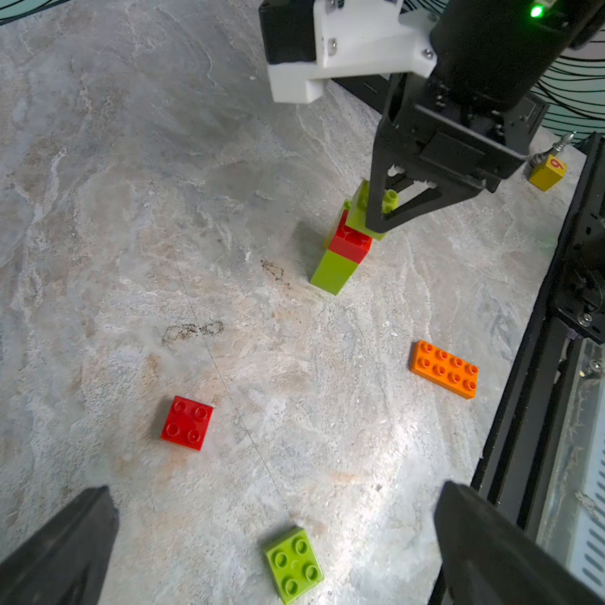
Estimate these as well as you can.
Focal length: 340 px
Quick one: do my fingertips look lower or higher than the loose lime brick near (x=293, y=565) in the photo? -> higher
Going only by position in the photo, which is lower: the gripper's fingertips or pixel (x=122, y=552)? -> pixel (x=122, y=552)
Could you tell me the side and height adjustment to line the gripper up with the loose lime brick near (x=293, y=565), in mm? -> 14 millimetres to the right, then 176 millimetres down
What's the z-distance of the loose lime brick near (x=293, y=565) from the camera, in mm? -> ~243 millimetres
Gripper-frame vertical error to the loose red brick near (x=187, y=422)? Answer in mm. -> 103 millimetres down
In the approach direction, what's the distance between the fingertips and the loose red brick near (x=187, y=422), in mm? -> ~133 millimetres
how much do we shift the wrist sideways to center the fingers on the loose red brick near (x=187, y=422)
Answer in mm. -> 66 millimetres to the left
